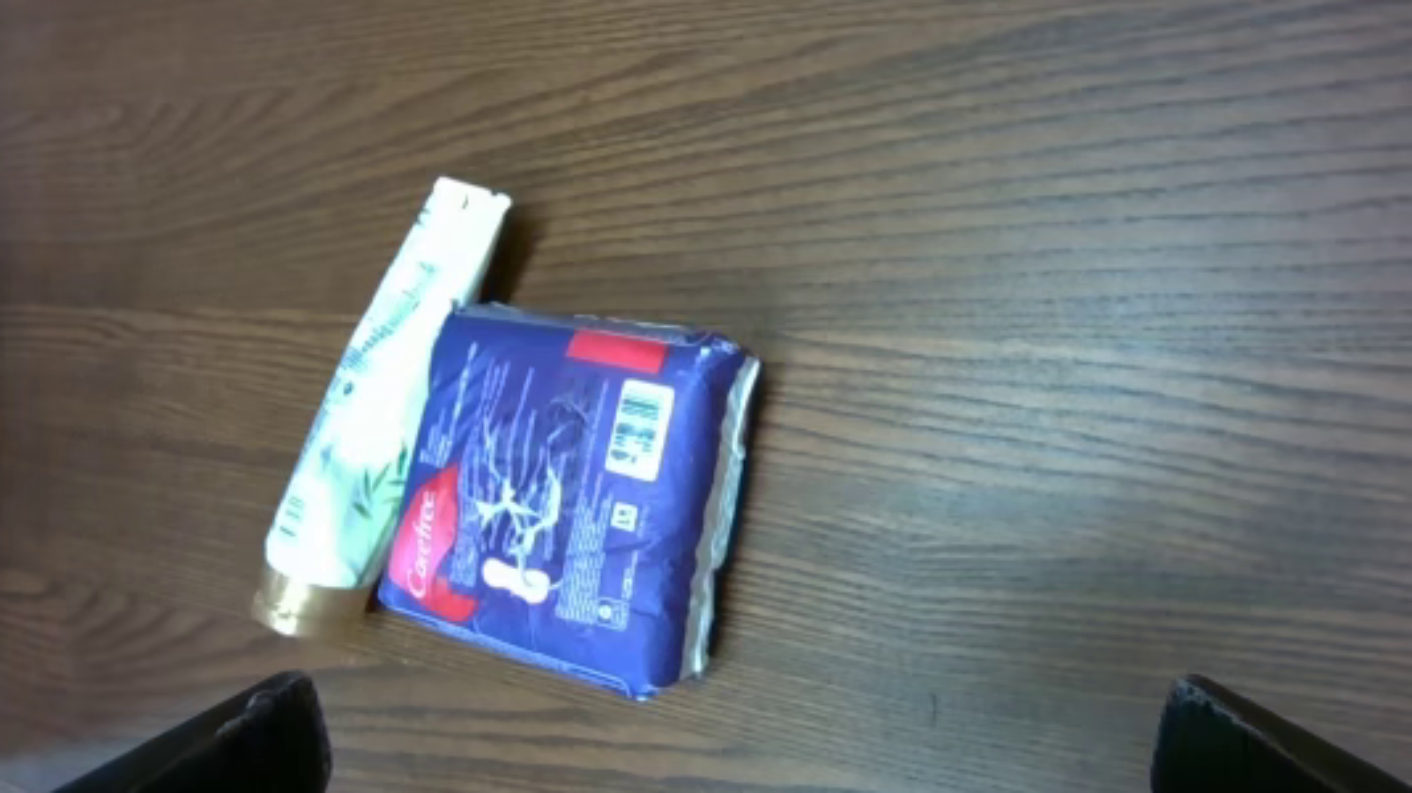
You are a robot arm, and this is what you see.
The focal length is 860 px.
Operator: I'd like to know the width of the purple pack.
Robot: 12.5 cm
